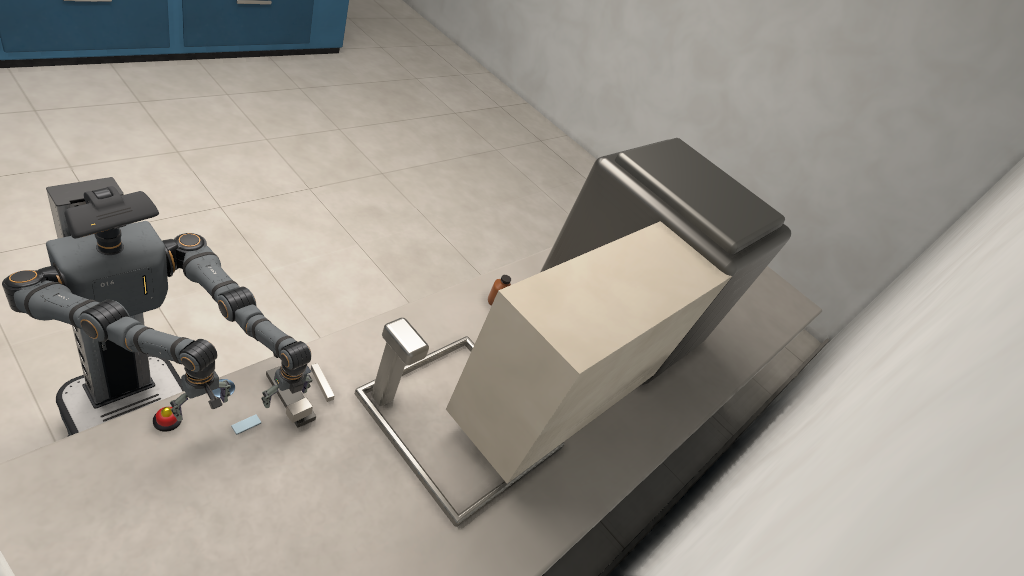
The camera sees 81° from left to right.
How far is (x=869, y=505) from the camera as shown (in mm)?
462

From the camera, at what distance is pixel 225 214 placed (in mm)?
3636

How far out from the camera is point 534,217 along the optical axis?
4704 mm

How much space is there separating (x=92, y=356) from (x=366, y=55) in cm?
433.3

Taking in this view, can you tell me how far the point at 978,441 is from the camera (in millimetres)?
387

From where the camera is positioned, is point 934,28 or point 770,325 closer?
point 770,325

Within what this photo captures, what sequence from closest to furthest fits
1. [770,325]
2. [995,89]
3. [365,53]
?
[770,325], [995,89], [365,53]

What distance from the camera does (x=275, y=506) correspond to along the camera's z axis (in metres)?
1.629

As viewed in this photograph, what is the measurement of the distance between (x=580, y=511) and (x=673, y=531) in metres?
0.294

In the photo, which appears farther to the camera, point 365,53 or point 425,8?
point 425,8

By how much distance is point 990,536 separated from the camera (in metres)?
0.277

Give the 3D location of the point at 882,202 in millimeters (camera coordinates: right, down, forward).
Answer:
(2599, -600, 4183)

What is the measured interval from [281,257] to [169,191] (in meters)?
0.822

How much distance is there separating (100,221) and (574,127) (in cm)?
475.7

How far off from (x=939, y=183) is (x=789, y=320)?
179.3 centimetres

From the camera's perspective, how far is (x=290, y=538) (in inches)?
62.36

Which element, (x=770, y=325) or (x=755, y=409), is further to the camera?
(x=755, y=409)

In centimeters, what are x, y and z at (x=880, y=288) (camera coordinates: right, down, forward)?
(269.3, 0.4, 435.7)

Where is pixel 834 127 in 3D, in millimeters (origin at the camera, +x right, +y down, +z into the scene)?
(2299, -1144, 4250)

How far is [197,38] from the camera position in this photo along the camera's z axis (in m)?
4.578

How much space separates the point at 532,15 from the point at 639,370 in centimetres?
474.6

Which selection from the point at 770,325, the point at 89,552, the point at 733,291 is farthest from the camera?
the point at 770,325

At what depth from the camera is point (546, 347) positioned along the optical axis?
149.7cm
